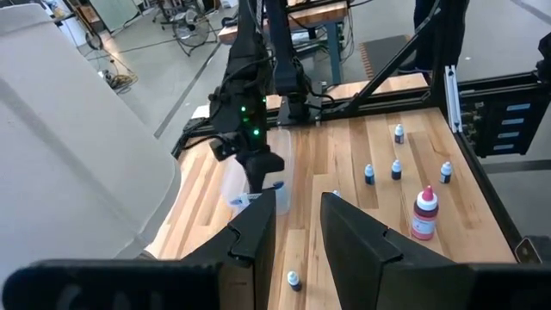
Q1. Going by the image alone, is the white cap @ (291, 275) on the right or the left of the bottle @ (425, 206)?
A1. Left.

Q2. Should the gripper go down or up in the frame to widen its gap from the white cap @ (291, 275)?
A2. Up.

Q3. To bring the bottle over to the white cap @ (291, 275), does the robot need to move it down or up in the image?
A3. Down.

